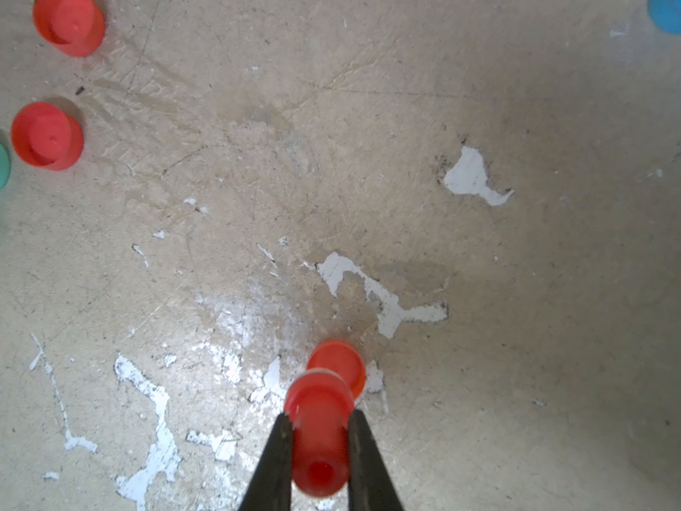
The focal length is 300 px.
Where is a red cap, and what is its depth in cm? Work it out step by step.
Pixel: (47, 137)
Opposite edges: (27, 163), (65, 112)
Apparent span = √((65 − 27)² + (163 − 112)²) = 64 px
Actual span ≈ 2.7 cm
Distance = focal length × actual span ÷ apparent span = 300 × 2.7 ÷ 64 = 12.7 cm
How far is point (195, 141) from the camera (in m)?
0.135
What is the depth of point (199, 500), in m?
0.138
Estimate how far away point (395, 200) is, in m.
0.135
